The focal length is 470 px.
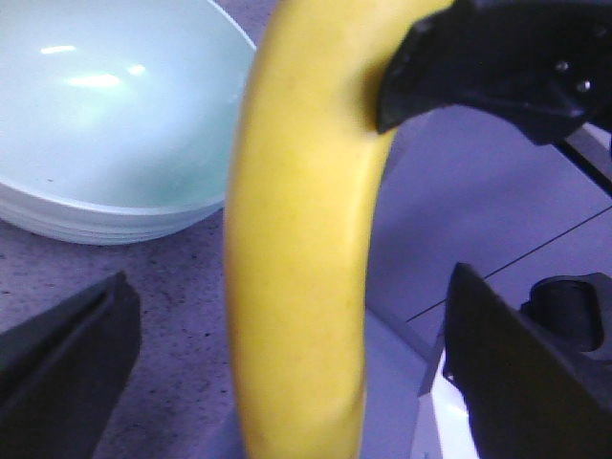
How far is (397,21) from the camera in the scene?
0.10 meters

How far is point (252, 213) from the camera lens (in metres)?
0.10

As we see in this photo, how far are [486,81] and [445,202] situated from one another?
92.7 centimetres

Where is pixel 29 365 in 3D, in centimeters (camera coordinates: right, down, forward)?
(-4.1, 2.3, 6.9)

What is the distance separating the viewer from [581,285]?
0.40 meters

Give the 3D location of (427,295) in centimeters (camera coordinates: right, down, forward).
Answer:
(31.2, 22.6, 121.4)

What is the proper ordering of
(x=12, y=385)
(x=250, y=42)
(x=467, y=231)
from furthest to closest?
(x=467, y=231) > (x=250, y=42) > (x=12, y=385)

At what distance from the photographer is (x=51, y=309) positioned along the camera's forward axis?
8.3 cm

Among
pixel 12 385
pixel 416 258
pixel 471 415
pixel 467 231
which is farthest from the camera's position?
pixel 416 258

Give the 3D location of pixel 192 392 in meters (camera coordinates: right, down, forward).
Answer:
(-0.065, 0.105, 0.269)

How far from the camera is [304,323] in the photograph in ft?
0.35

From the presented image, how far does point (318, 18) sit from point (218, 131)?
237mm

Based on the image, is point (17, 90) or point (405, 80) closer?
point (405, 80)

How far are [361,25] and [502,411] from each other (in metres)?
0.08

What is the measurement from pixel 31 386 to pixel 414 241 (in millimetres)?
1092

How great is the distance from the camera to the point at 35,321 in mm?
78

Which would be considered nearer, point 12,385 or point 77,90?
point 12,385

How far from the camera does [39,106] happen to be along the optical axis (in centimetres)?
30.5

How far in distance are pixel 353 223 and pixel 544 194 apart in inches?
35.92

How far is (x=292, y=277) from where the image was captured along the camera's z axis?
0.344ft

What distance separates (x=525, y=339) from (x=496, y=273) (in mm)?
1071

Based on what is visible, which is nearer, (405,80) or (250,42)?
(405,80)

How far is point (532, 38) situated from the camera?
0.373 feet
